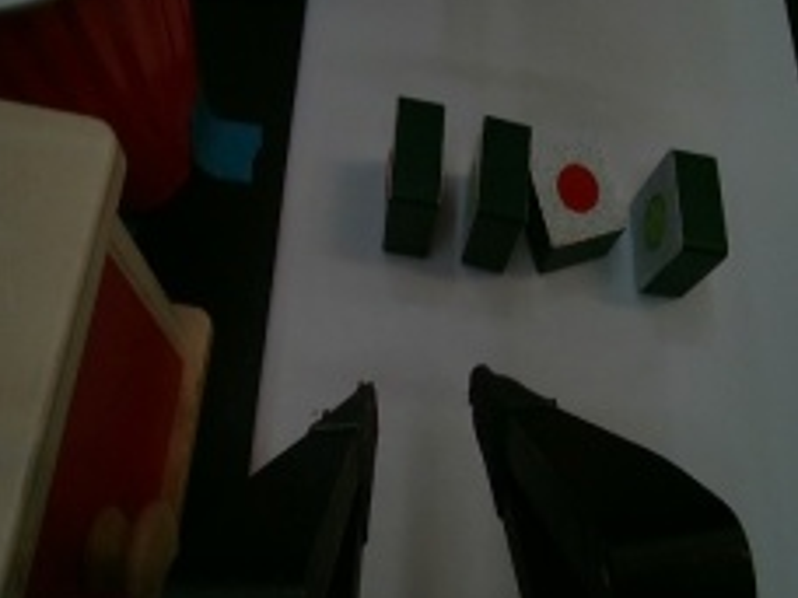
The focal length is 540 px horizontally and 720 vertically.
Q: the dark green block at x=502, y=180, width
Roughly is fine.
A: The real-world width of the dark green block at x=502, y=180 is close to 20 millimeters.
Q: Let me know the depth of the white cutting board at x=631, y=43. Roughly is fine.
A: From where the picture was taken, the white cutting board at x=631, y=43 is about 270 millimeters away.
